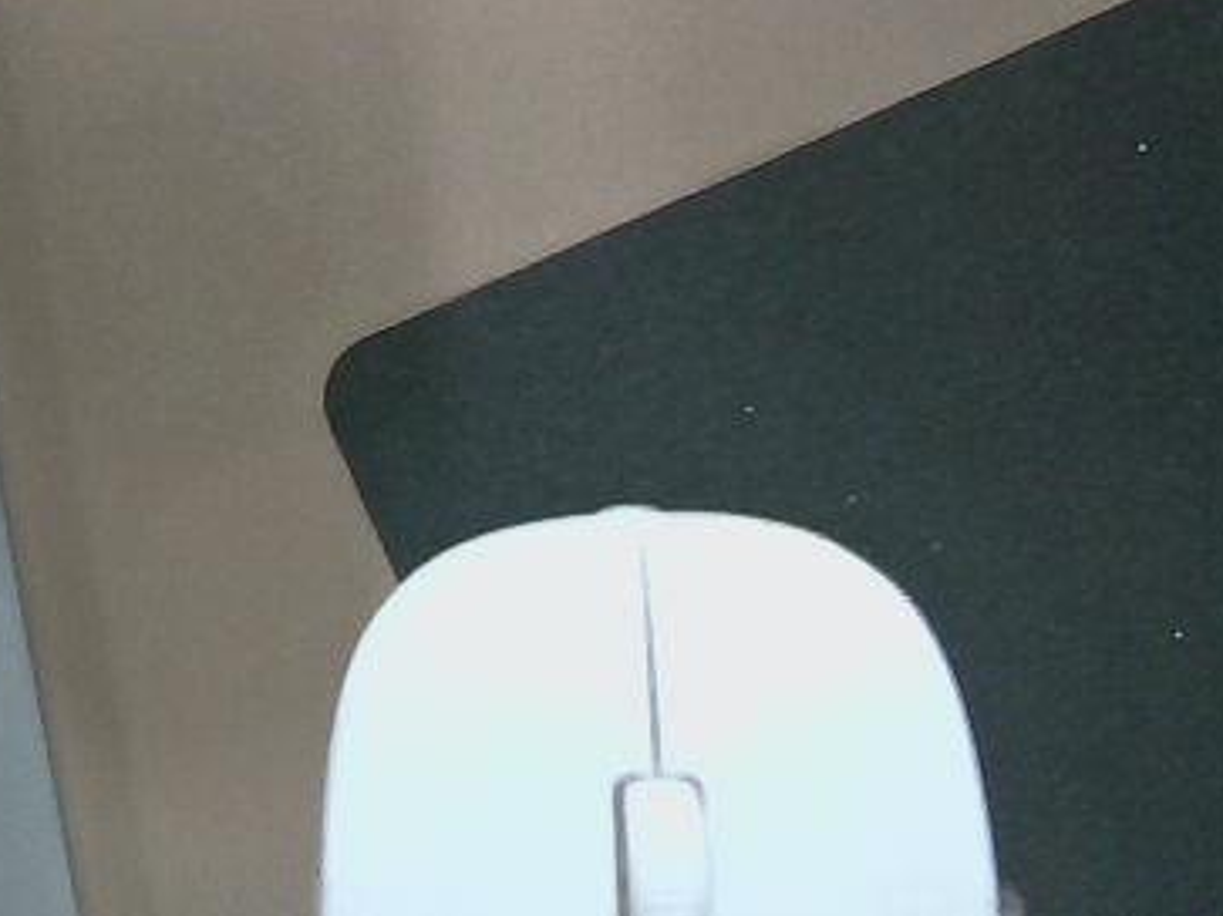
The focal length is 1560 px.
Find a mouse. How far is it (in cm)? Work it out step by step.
Pixel: (658, 786)
Endpoints: (328, 776), (978, 776)
Size in pixels = 978 - 328 = 650 px
Physical size ~ 5.2 cm
Distance from the camera = focal length * physical size / size in pixels = 1560 * 5.2 / 650 = 12.5 cm
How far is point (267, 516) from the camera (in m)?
0.267
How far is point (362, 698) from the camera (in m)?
0.128
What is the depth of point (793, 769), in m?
0.124
